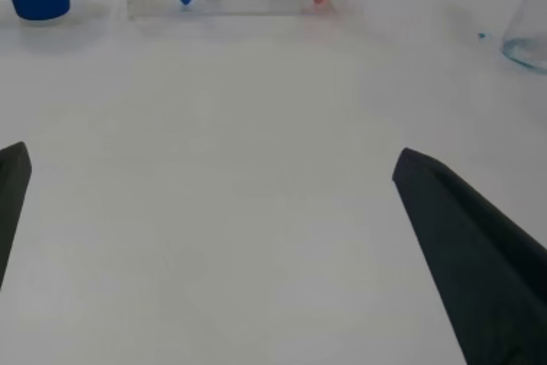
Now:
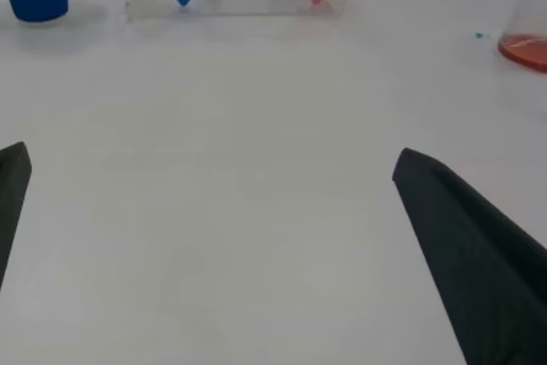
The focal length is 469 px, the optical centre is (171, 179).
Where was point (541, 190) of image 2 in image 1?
[544, 191]
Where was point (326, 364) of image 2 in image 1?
[328, 364]
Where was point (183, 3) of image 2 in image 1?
[185, 2]
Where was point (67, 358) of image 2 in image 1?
[68, 357]
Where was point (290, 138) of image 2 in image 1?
[292, 138]
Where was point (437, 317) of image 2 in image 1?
[439, 318]
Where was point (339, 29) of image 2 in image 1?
[341, 29]
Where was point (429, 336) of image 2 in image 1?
[431, 337]
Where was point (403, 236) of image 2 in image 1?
[405, 237]
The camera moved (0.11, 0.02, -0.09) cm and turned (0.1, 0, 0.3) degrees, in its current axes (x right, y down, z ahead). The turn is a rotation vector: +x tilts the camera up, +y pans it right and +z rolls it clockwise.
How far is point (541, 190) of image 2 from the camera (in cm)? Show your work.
Same point in image 1: (544, 191)
Lens distortion: too large to triangulate
Depth ≈ 31.5 cm
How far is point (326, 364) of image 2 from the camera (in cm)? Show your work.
Same point in image 1: (328, 364)
Lens distortion: small
Without the rotation = (328, 364) rotated by (-0.1, 0, -0.3) degrees = (329, 364)
Shift in x = 329 − 326 = 3 px, too small to triangulate
Depth ≈ 23.2 cm
